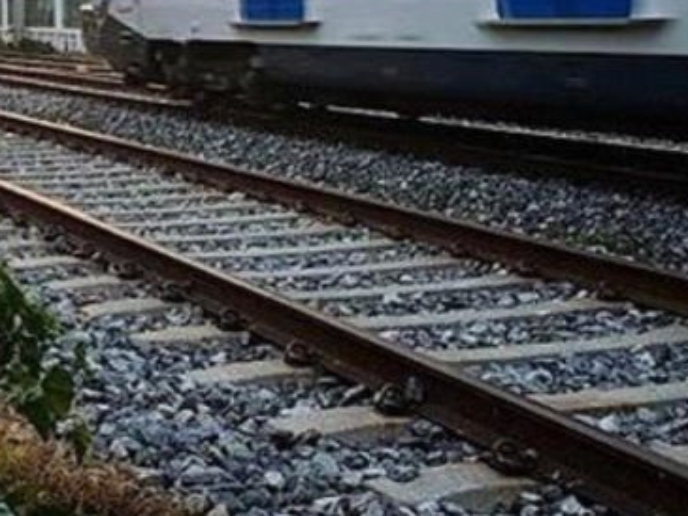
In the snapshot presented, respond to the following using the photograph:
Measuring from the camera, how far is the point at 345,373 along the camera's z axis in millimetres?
5286

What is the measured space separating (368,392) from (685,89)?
437 cm

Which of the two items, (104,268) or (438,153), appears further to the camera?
(438,153)

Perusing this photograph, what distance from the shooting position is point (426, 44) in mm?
11226

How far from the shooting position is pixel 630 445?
4.11 metres

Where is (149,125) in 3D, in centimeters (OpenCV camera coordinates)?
(-185, -127, 1486)

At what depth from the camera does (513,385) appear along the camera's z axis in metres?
5.31

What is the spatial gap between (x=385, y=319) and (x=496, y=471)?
2.04m

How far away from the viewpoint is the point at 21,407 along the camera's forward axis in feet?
10.3

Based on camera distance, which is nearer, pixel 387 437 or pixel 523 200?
pixel 387 437

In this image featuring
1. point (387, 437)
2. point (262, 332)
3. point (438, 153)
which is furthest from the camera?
point (438, 153)

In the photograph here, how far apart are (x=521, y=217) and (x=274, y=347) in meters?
3.57

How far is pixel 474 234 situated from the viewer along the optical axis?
304 inches

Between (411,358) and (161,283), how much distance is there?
7.22 feet

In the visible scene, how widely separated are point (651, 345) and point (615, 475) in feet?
6.16

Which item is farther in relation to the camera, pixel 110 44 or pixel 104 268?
pixel 110 44

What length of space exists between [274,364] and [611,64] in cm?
449

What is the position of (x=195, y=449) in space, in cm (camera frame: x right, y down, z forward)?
(-43, 54, 449)

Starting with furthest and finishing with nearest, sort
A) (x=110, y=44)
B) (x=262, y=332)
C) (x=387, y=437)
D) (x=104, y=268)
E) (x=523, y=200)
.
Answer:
(x=110, y=44)
(x=523, y=200)
(x=104, y=268)
(x=262, y=332)
(x=387, y=437)

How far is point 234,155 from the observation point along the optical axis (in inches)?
486

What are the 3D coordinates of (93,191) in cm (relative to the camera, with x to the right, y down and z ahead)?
(-164, -44, 1017)

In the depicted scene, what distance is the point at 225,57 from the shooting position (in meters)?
15.4

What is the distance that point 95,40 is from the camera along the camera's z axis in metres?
19.5
